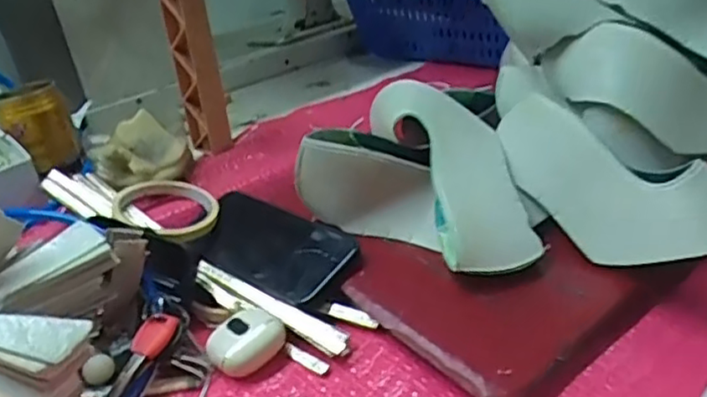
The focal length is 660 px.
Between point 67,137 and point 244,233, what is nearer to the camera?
point 244,233

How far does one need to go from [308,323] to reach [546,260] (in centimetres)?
18.7

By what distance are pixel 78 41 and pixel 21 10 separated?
0.231ft

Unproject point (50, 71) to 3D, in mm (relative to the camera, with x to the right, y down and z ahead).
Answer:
(-355, -149, 775)

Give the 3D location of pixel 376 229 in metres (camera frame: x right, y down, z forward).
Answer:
(0.020, 0.027, 0.583)

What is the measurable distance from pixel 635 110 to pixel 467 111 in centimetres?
15.8

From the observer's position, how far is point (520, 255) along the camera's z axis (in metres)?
0.50

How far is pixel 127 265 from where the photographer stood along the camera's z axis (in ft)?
1.61

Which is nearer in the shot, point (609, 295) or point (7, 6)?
point (609, 295)

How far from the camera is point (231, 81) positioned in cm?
104.1

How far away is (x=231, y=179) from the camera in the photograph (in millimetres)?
677

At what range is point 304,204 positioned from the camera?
59.9 centimetres

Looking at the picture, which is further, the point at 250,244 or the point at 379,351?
the point at 250,244

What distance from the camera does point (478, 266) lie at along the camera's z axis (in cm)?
49.7

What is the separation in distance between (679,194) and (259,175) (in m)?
0.38

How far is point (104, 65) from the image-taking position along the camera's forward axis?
829 millimetres

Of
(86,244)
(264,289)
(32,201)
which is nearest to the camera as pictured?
(86,244)

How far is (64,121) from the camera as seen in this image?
663mm

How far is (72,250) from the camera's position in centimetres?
47.2

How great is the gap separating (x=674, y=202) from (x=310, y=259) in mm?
279

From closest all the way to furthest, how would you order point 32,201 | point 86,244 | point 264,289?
point 86,244 → point 264,289 → point 32,201

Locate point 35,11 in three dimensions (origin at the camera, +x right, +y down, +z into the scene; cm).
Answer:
(-35.9, -21.1, 74.8)

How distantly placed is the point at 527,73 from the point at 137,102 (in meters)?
0.47
